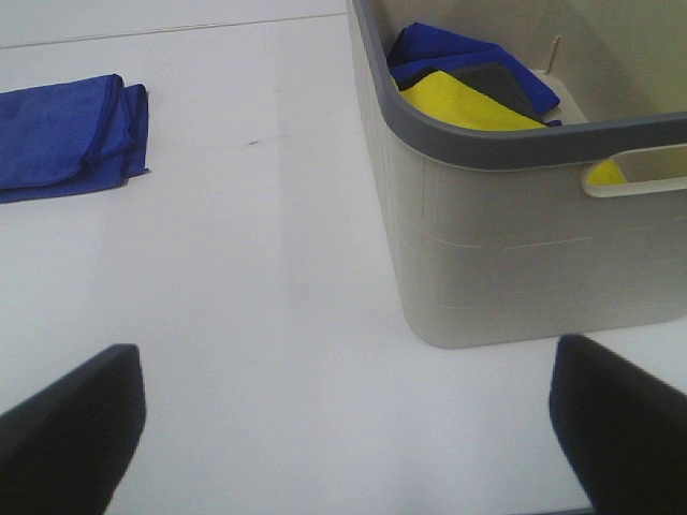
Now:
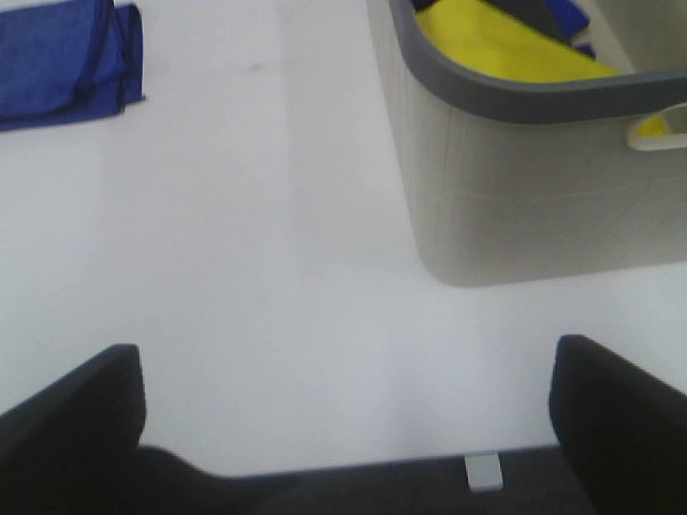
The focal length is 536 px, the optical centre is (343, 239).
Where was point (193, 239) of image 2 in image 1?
[188, 299]
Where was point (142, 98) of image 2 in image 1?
[145, 170]
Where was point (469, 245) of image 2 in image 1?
[452, 295]
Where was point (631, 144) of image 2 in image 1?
[587, 190]
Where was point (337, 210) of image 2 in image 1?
[328, 270]
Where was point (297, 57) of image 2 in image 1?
[292, 133]
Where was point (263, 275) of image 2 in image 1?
[255, 332]
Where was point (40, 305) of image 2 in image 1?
[33, 364]
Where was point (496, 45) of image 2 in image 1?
[473, 119]
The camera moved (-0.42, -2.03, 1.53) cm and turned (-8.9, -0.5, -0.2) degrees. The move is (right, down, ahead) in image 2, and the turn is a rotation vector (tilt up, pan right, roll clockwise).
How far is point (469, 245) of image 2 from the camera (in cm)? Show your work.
Match in image 1: (452, 295)
Lens distortion: small
Corrected for the turn = (452, 295) rotated by (8.9, 0.5, 0.2) degrees = (456, 212)
Disparity in y = 212 - 245 = -33 px
Pixels from centre = 212 - 239 = -27 px
Depth = (focal length × move down - pixels from centre × move ahead) / disparity = (536 × (-2.03) - (-27) × 1.53) / (-33) = (-1088.08 - (-41.31)) / (-33) = -1046.77 / (-33) = 31.7 cm
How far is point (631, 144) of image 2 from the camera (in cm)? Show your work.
Match in image 1: (587, 190)
Lens distortion: small
Corrected for the turn = (587, 190) rotated by (8.9, 0.5, 0.2) degrees = (600, 105)
Disparity in y = 105 - 144 = -39 px
Pixels from centre = 105 - 239 = -134 px
Depth = (focal length × move down - pixels from centre × move ahead) / disparity = (536 × (-2.03) - (-134) × 1.53) / (-39) = (-1088.08 - (-205.02)) / (-39) = -883.06 / (-39) = 22.6 cm
